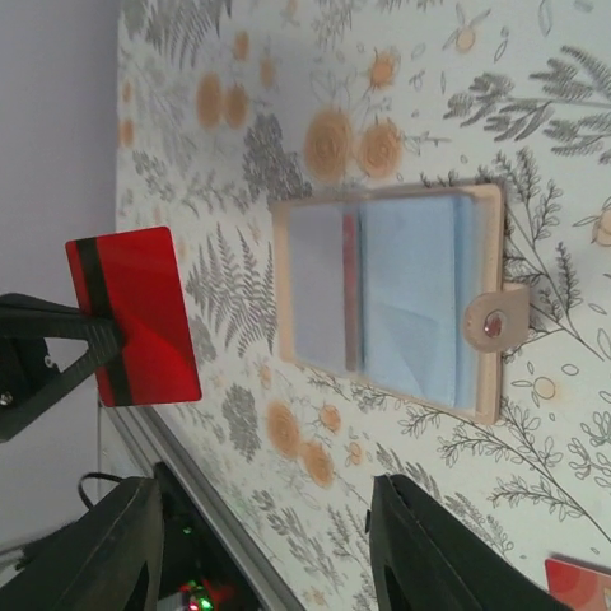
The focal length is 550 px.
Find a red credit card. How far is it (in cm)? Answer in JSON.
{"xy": [126, 279], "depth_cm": 25.5}
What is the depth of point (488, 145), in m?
0.227
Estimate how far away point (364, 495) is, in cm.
32.3
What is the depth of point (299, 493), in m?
0.380
